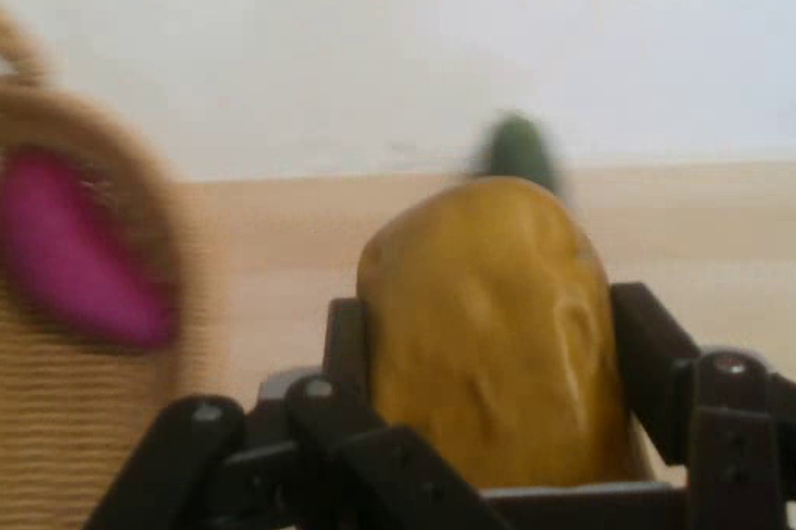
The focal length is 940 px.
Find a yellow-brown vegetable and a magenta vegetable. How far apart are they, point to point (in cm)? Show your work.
Yellow-brown vegetable: at (484, 285), depth ≈ 16.2 cm
Magenta vegetable: at (62, 252), depth ≈ 41.7 cm
Difference across the image ≈ 14.2 cm
Depth difference = 41.7 - 16.2 = 25.5 cm
Straight-line distance = sqrt(difference across the image^2 + depth difference^2) = sqrt(14.2^2 + 25.5^2) = 29.2 cm
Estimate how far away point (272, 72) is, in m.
0.476
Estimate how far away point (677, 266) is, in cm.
40.9
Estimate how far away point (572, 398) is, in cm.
15.0
